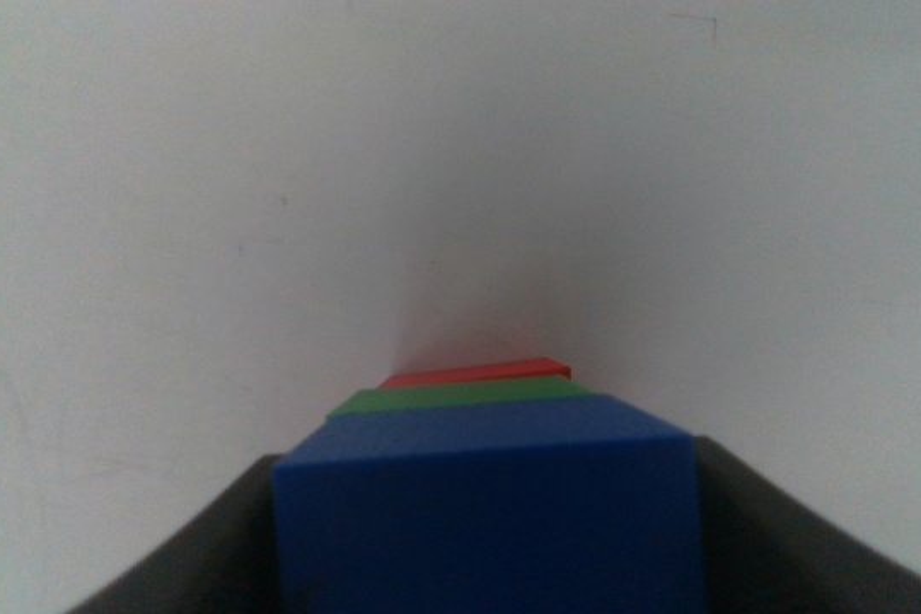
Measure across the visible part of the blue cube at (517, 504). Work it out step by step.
Physical span ≈ 5.6 cm
Edges: (275, 504), (696, 504)
Apparent span = 696 − 275 = 421 px
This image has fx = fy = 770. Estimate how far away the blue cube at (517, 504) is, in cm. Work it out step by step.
Distance = focal length × physical span ÷ apparent span = 770 × 5.6 ÷ 421 = 10.2 cm
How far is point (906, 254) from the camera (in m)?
0.243
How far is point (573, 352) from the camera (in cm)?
24.2
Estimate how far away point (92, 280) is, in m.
0.242
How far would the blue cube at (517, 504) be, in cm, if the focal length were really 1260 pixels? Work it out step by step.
Distance = focal length × physical span ÷ apparent span = 1260 × 5.6 ÷ 421 = 16.8 cm
